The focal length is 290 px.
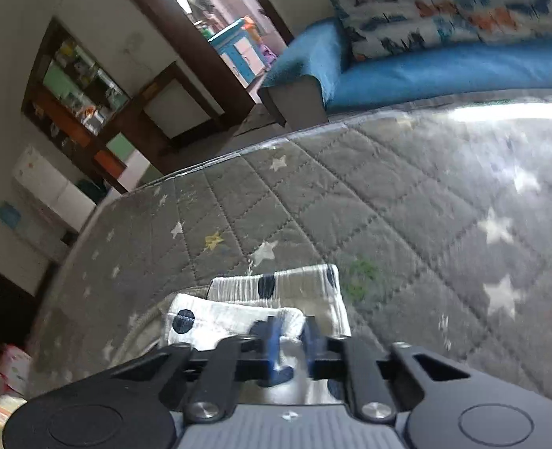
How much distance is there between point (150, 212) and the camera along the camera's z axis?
46.5 cm

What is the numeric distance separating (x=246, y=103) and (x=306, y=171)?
2.58 m

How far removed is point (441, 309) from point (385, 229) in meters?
0.07

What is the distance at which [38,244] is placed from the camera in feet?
11.45

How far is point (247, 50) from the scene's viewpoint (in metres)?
3.16

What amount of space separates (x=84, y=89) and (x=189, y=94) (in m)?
1.75

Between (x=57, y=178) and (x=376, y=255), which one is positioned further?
(x=57, y=178)

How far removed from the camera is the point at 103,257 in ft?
1.59

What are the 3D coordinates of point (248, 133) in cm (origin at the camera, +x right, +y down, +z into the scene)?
(-22.5, -73.2, 229.5)

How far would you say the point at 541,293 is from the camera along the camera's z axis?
0.364 feet

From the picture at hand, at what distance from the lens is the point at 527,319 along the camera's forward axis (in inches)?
4.29

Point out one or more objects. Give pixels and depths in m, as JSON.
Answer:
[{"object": "gathered waistband", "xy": [289, 285], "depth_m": 0.179}]

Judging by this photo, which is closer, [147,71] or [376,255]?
[376,255]

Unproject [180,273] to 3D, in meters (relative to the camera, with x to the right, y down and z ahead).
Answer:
(-0.103, 0.051, 0.305)

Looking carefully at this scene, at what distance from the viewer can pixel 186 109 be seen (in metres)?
2.61

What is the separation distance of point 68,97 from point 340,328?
5.07 m

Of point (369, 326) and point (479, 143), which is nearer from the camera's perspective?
point (369, 326)

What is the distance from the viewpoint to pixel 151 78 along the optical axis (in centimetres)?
240.3
